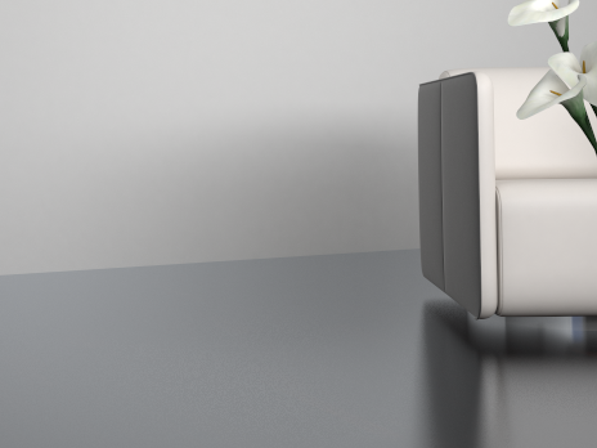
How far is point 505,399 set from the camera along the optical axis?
88.5 inches

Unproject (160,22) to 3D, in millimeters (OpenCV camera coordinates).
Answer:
(-538, -782, 4342)

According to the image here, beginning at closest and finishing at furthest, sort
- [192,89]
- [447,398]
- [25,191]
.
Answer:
[447,398] → [25,191] → [192,89]

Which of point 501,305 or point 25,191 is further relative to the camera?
point 25,191

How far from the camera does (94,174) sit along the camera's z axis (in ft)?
14.0

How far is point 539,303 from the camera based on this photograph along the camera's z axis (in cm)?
283

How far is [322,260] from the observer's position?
179 inches

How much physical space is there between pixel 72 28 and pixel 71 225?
0.74m

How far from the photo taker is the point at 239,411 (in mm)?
2156

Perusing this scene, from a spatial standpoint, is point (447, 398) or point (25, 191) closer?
point (447, 398)

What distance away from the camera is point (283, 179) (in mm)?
4641

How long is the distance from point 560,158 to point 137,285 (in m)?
1.46

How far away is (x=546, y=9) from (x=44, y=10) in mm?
2797

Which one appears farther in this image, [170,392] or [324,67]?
[324,67]

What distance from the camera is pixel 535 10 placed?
1.69 m

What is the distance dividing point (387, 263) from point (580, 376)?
2.02m

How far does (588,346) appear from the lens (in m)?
2.77

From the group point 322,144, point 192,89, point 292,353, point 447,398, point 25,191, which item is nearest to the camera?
point 447,398

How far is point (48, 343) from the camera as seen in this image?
9.27ft

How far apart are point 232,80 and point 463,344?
2014mm

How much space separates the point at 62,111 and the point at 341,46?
1.23 m

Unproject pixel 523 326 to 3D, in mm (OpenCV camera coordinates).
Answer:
(584, 261, 3051)

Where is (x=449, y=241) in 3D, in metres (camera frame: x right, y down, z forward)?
(0.41, 0.04, 3.15)
